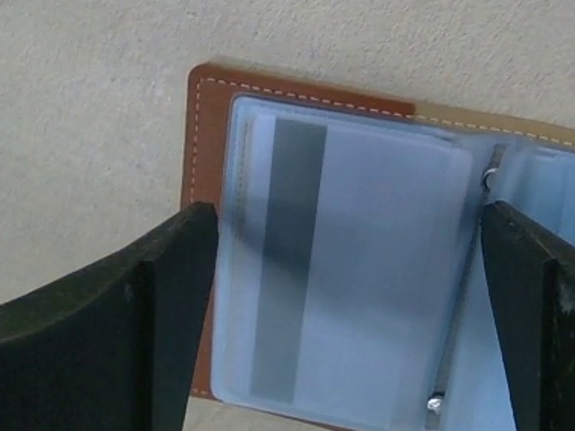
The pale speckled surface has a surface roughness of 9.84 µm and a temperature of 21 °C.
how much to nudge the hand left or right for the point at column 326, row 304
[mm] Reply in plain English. It's 6mm left.
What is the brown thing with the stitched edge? It is a leather-look cover, like that of a small binder.
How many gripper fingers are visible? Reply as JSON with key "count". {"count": 2}
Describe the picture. Two dark gripper fingers are over an open brown stitched cover holding bluish translucent plastic pages, lying on a pale speckled surface.
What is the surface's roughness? 9.84 µm
